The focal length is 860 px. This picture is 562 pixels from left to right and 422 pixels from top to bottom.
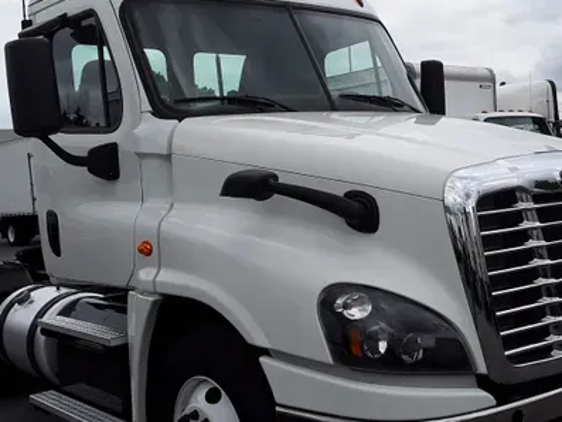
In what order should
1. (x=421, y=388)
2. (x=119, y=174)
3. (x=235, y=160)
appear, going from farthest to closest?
(x=119, y=174) > (x=235, y=160) > (x=421, y=388)

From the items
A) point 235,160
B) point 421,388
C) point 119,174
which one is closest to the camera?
point 421,388

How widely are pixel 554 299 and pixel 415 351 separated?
61 cm

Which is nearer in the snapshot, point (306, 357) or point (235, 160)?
point (306, 357)

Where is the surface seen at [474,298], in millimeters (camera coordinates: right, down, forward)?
(693, 311, 3058)

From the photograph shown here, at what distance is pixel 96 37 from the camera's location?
454cm

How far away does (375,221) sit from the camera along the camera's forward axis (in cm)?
324

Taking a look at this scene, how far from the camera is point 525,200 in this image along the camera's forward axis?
10.5 ft

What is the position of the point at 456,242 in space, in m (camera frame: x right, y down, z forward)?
(0.63, 0.11, 3.07)

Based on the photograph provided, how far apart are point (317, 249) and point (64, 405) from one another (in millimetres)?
2110

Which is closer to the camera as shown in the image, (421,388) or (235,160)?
(421,388)

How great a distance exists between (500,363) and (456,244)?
451mm

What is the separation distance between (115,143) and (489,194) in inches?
82.3

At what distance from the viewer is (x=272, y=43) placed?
15.0 ft

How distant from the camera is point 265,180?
3.41 meters

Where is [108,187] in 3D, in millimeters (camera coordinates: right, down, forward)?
(-910, -124, 4564)

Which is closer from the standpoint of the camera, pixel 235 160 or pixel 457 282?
pixel 457 282

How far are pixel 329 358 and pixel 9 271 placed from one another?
166 inches

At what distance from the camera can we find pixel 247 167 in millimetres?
3692

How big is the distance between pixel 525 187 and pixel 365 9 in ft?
7.94

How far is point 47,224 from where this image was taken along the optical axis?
17.1 ft

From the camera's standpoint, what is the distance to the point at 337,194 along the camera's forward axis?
3.37 m

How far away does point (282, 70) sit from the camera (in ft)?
14.8
